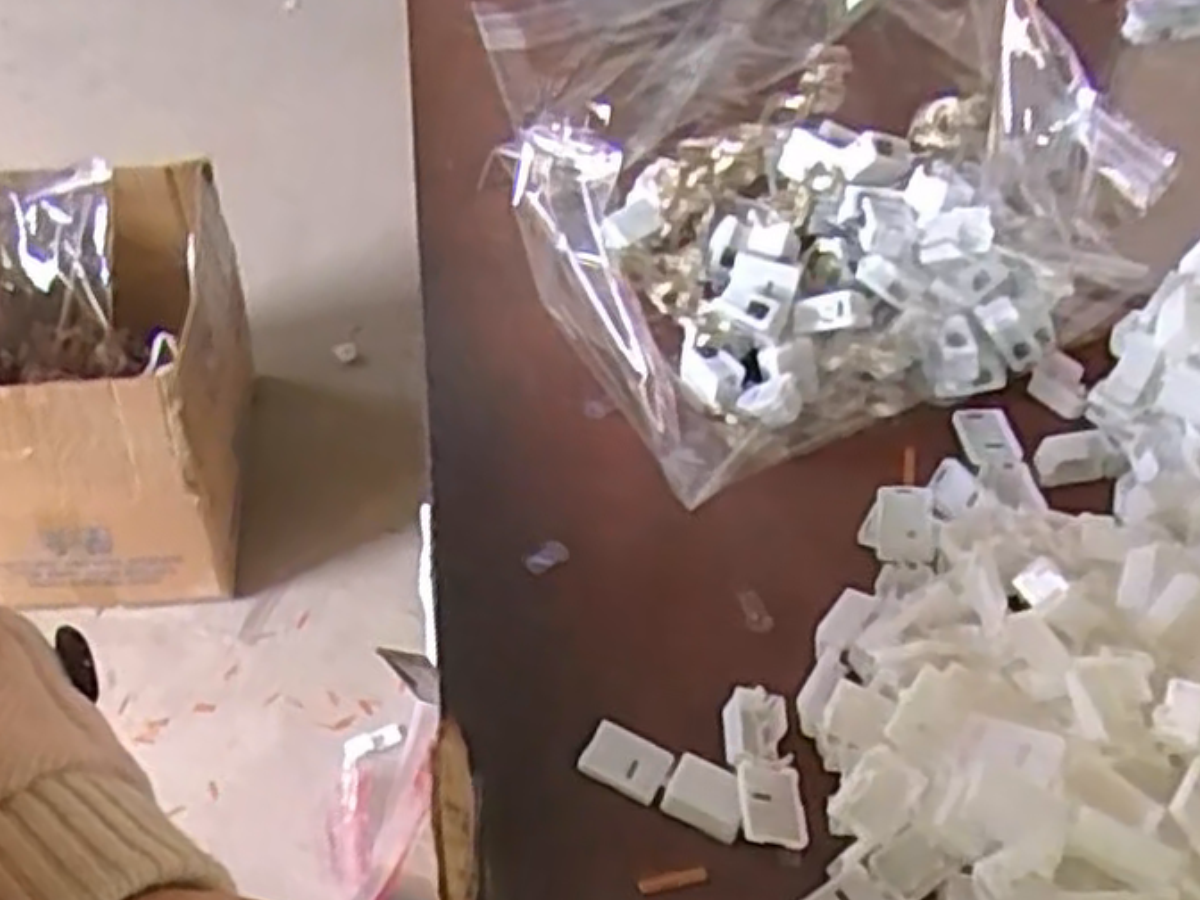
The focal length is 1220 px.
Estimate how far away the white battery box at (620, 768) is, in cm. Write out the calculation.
Endpoints: (587, 743), (665, 784)
Real size ~ 2.9 cm
Size in the image = sqrt((665 - 587)**2 + (784 - 743)**2) = 88 px
Depth = focal length * real size / size in the image = 1220 * 2.9 / 88 = 40.2 cm
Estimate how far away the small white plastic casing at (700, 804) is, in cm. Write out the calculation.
Endpoints: (666, 782), (741, 820)
Real size ~ 2.7 cm
Size in the image = sqrt((741 - 666)**2 + (820 - 782)**2) = 84 px
Depth = focal length * real size / size in the image = 1220 * 2.7 / 84 = 39.2 cm
